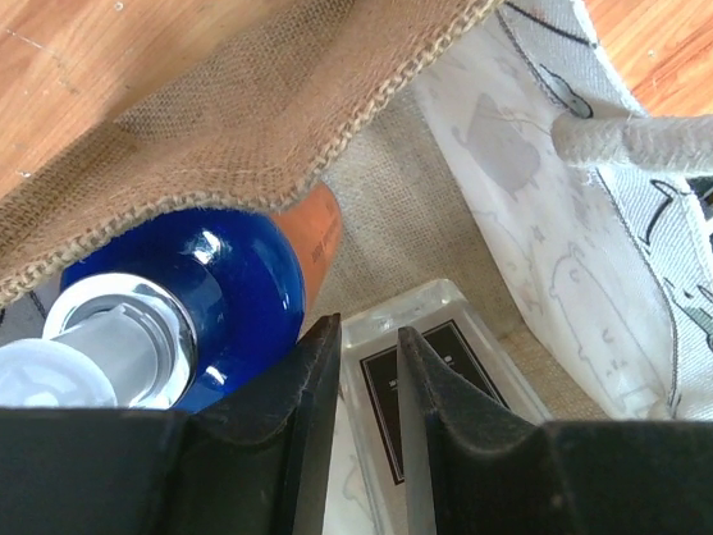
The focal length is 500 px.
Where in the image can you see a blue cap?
(214,282)

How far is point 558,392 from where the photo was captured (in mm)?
238

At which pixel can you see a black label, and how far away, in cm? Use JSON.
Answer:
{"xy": [383, 398], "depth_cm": 21.7}

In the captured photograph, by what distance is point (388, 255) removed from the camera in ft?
0.883

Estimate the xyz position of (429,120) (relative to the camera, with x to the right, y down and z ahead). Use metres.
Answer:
(0.034, -0.069, 0.233)

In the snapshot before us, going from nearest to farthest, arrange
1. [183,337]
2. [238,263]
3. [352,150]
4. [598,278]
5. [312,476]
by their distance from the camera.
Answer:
[312,476], [183,337], [238,263], [598,278], [352,150]

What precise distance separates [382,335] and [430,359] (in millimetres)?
146

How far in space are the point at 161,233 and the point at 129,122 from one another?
4.01 inches

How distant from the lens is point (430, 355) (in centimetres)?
11.1

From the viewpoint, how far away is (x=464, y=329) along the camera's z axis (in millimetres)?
236

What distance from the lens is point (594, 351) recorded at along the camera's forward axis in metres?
0.197

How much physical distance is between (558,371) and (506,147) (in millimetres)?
129

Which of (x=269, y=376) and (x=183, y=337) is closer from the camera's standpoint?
(x=269, y=376)

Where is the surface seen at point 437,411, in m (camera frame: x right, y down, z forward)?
(0.013, 0.023, 0.080)

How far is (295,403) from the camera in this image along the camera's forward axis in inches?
3.26

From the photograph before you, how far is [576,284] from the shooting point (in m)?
0.196

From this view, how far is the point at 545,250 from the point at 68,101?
21.1 cm

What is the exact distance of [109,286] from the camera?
121 millimetres

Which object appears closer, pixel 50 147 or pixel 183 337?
pixel 183 337
